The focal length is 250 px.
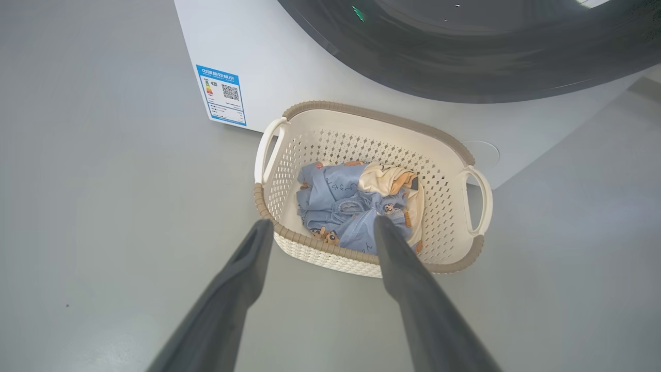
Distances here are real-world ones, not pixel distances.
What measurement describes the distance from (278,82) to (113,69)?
1.391ft

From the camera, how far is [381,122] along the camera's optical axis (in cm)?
38.9

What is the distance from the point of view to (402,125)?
0.389 meters

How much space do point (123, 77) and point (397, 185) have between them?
595 millimetres

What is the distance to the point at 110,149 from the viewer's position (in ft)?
1.417

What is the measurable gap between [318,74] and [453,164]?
23.7 cm

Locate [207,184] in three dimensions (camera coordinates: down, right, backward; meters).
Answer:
(0.005, -0.201, -0.428)

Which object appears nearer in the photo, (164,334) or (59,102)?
(164,334)

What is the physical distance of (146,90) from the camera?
20.17 inches

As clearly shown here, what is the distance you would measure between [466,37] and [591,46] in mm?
114

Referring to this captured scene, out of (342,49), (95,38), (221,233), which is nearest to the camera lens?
(342,49)

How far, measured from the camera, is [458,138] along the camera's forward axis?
0.406 meters

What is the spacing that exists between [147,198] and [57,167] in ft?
0.539

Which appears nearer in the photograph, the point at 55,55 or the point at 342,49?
the point at 342,49

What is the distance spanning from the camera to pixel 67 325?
0.984ft

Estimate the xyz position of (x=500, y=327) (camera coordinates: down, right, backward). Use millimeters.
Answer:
(223, 264, -379)

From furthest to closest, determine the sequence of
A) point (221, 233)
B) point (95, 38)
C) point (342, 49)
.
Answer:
point (95, 38), point (221, 233), point (342, 49)

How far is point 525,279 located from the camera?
428 millimetres

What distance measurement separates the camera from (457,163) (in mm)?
374

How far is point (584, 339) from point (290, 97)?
2.009ft

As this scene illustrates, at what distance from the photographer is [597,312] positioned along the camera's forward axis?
41.6cm

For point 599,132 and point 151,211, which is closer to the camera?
point 151,211

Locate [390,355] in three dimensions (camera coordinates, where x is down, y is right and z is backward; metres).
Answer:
(0.234, 0.085, -0.340)
